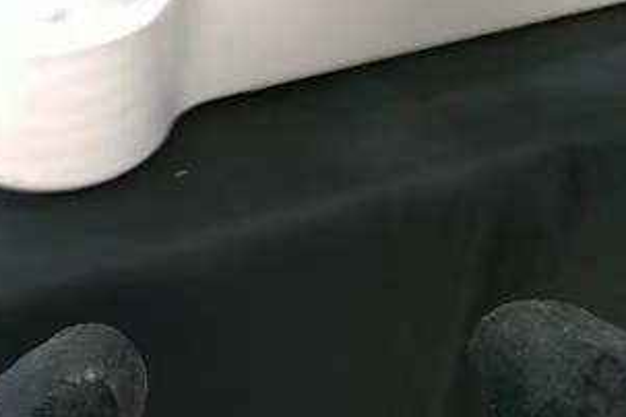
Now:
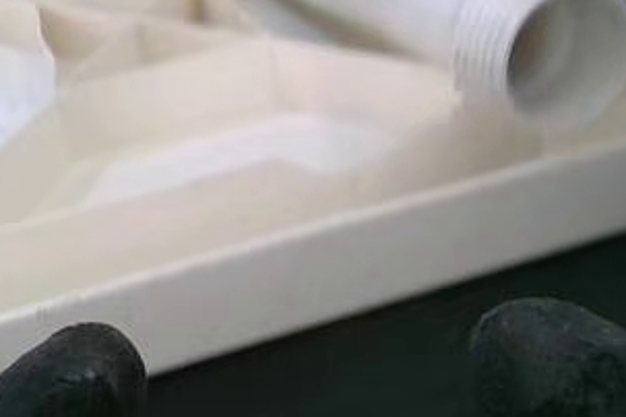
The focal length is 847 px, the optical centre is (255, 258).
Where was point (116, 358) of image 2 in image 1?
on the gripper
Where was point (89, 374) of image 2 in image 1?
on the gripper
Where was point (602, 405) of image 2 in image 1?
on the gripper
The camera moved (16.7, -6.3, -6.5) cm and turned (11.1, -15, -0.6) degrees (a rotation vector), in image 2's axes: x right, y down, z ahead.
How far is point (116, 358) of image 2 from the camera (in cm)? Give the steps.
Same point in image 1: it moves with the camera, so can't triangulate
Depth ~ 9.2 cm
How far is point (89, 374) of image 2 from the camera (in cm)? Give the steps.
Same point in image 1: it moves with the camera, so can't triangulate
Depth ~ 8.5 cm
